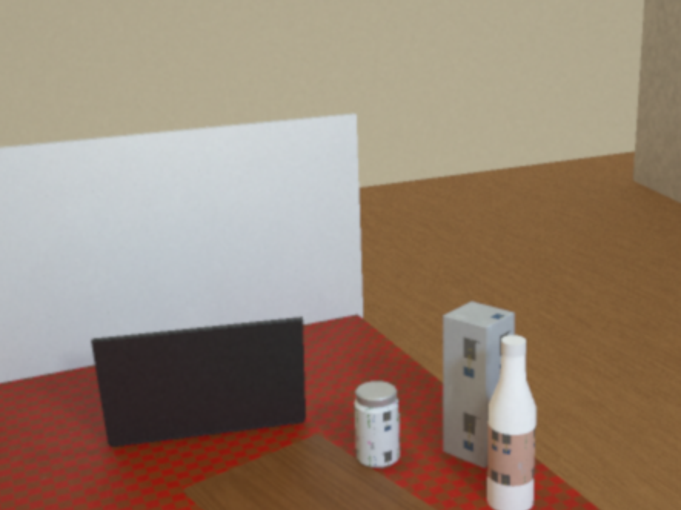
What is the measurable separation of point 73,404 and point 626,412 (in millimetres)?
1931

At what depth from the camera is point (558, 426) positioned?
2.736m

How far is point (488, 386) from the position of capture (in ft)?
3.925

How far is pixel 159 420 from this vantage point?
1.325 metres

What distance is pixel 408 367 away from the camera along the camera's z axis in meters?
1.558

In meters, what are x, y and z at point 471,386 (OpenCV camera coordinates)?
(0.183, 0.184, 1.210)

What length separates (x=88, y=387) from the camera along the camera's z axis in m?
1.536

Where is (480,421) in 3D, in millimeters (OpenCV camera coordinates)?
(196, 235, 1214)

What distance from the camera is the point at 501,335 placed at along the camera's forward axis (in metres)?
1.199

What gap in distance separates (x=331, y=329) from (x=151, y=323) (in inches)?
13.83

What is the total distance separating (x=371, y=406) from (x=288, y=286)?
22.37 inches

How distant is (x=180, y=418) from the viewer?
1331mm

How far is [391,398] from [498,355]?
0.162m

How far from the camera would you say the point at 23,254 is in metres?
1.527
